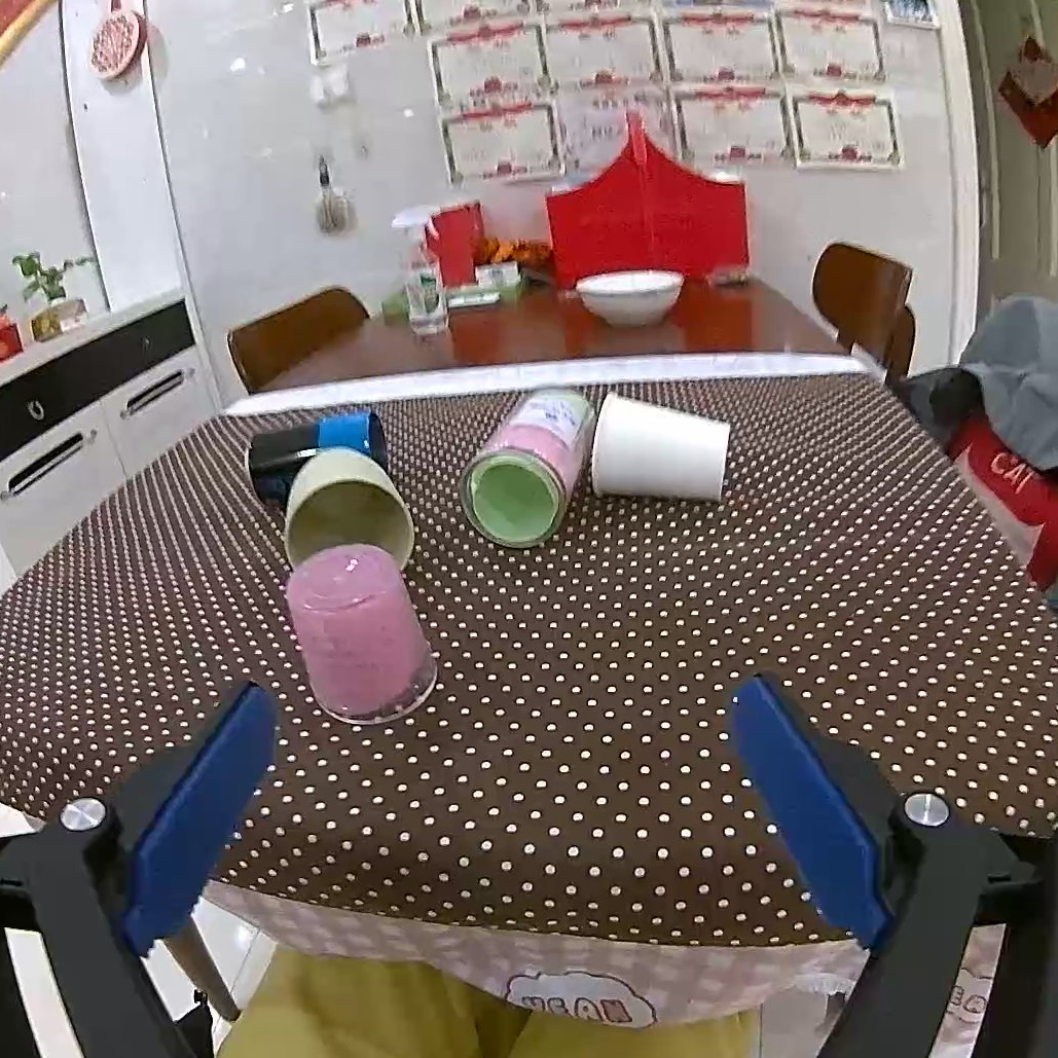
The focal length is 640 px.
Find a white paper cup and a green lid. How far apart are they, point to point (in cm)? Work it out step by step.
White paper cup: pixel (646, 451), depth ≈ 41.0 cm
Green lid: pixel (514, 499), depth ≈ 40.6 cm
Offset across the image ≈ 9.2 cm
Depth offset = 41.0 - 40.6 = 0.4 cm
Straight-line distance = √(offset across the image² + depth offset²) = √(9.2² + 0.4²) = 9.2 cm
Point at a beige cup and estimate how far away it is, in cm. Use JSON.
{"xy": [349, 503], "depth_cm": 42.0}
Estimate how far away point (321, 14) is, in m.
1.183
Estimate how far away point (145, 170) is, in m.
1.435
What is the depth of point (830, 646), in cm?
28.8
